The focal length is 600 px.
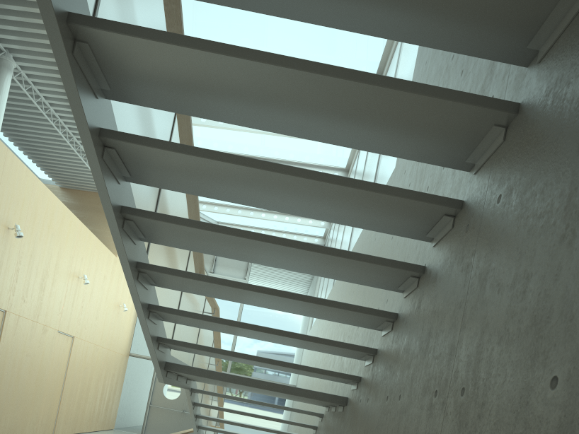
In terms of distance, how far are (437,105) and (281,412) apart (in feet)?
48.4

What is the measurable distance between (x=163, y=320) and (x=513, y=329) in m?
3.07

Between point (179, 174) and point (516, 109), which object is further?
point (179, 174)

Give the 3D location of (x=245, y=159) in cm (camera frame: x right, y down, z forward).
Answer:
(-18, -22, 262)

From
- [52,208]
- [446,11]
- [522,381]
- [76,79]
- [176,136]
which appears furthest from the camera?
[52,208]

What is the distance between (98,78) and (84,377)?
450 inches

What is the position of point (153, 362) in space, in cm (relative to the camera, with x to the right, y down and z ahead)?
(-103, 107, 446)

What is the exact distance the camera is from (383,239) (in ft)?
15.7

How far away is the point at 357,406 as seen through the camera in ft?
13.4

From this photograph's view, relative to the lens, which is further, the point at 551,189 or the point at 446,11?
the point at 446,11

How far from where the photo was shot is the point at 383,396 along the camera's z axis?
10.6 ft

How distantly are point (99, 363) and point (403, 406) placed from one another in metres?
12.2

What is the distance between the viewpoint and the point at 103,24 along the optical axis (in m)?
2.22

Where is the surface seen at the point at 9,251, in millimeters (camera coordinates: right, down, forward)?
(-4008, 475, 8763)

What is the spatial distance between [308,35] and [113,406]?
10887 millimetres

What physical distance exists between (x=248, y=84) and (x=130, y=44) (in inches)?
16.2

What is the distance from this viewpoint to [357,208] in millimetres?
2805

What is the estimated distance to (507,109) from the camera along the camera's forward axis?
2.18m

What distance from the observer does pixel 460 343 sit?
2091mm

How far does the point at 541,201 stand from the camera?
1733mm

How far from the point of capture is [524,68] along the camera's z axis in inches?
89.0

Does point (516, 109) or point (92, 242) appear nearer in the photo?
point (516, 109)

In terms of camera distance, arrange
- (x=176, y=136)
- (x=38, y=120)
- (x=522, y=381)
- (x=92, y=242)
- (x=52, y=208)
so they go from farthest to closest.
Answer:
(x=92, y=242)
(x=38, y=120)
(x=52, y=208)
(x=176, y=136)
(x=522, y=381)
